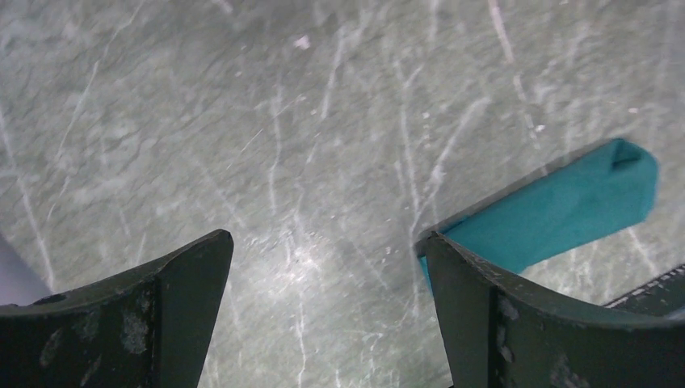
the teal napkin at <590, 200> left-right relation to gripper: right
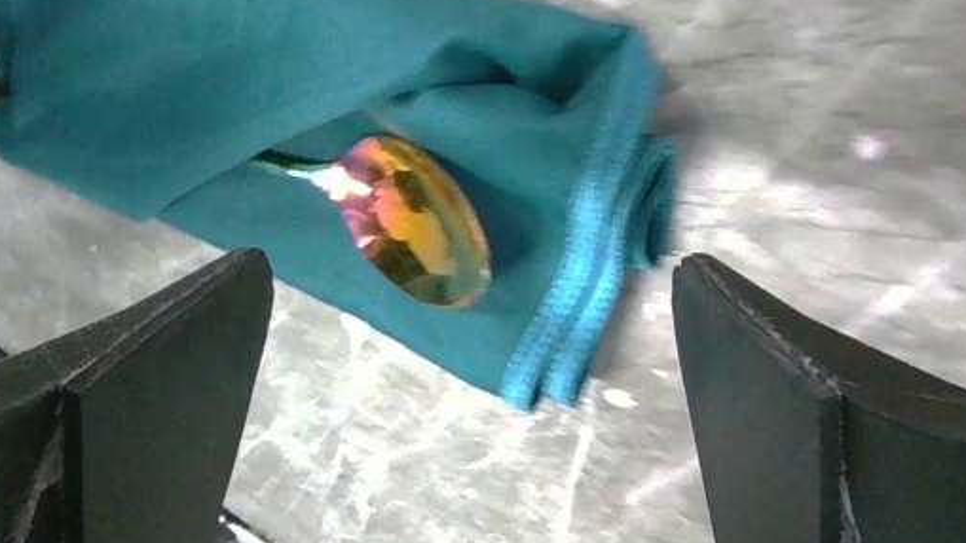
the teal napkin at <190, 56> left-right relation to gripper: left
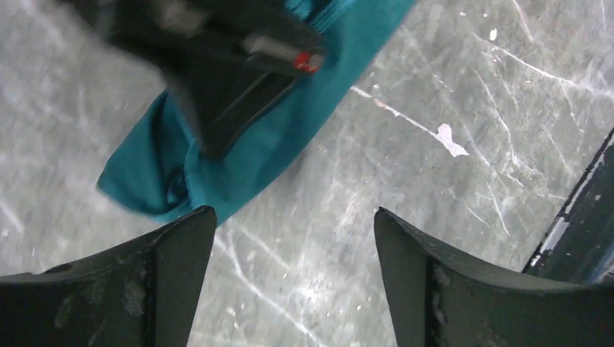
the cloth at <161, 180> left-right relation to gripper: left
